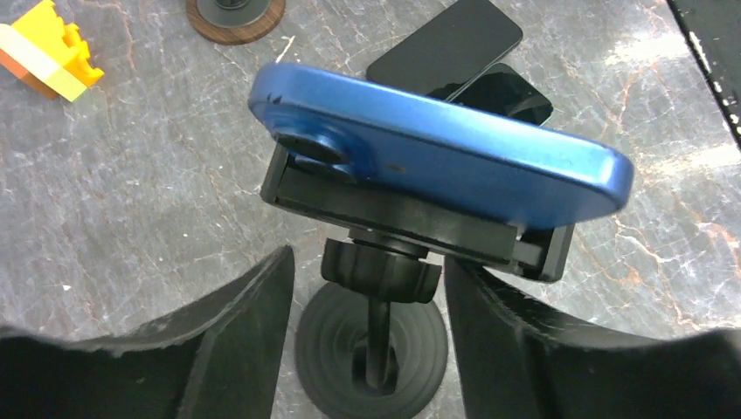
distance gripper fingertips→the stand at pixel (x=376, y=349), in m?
The gap is 0.043 metres.
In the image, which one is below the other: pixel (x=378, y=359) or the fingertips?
In the image, pixel (x=378, y=359) is below the fingertips.
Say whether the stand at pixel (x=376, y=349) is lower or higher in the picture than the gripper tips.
In the picture, the stand at pixel (x=376, y=349) appears lower than the gripper tips.
